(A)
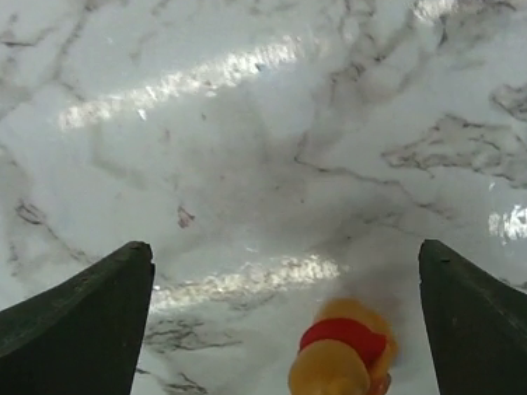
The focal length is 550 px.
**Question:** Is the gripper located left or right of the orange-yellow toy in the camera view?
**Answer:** left

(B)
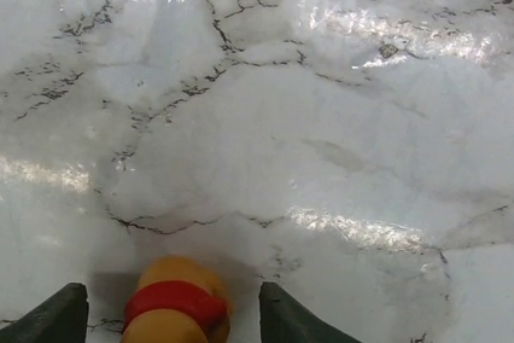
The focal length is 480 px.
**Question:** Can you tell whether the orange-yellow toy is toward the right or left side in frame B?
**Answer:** left

